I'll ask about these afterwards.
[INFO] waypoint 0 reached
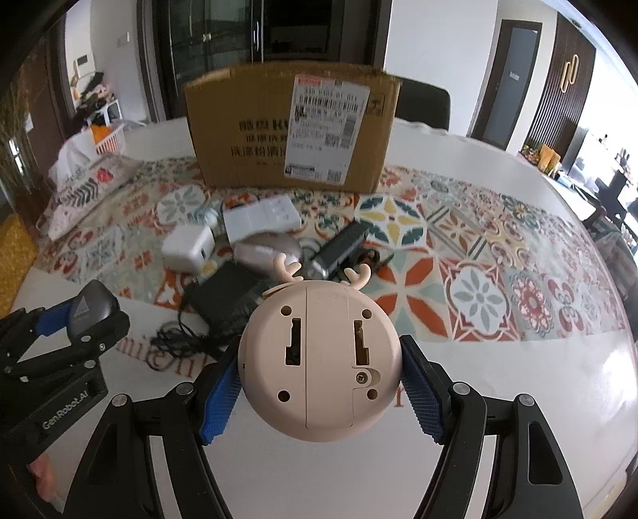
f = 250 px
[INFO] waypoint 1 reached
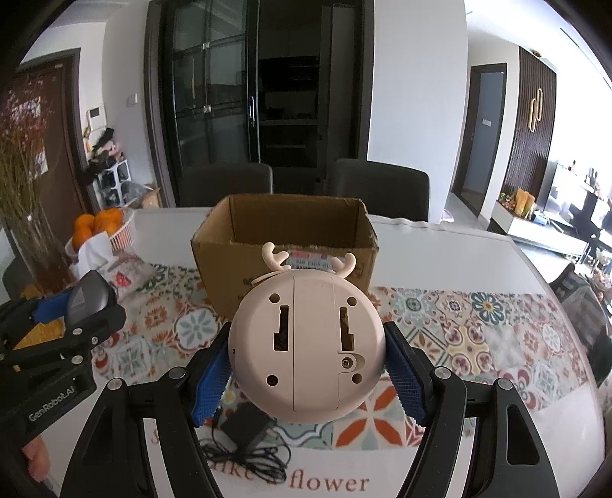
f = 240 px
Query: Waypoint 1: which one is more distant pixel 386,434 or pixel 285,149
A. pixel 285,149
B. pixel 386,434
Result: A.
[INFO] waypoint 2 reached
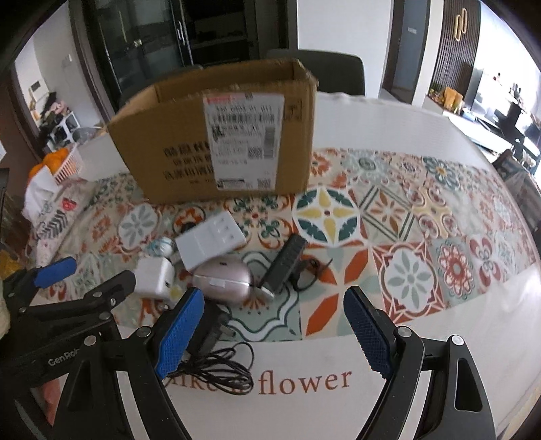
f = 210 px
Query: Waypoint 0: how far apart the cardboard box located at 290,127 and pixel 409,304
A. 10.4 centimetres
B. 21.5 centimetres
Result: B.
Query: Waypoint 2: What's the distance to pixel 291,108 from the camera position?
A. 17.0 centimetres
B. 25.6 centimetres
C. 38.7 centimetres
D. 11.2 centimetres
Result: A.
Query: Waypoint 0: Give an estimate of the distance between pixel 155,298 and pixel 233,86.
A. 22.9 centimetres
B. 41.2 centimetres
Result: A.
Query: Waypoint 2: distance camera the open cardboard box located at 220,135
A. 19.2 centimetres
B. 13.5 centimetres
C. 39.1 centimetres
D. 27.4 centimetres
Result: A.
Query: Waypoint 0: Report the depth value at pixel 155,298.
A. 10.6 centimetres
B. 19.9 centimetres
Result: B.
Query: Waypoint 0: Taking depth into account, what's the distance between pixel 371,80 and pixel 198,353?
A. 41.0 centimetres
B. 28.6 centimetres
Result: B.
